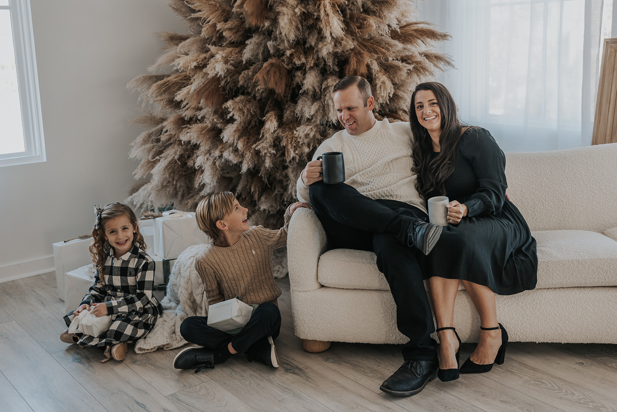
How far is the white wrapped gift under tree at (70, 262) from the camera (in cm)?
252.7
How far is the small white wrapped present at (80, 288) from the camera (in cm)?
231.4
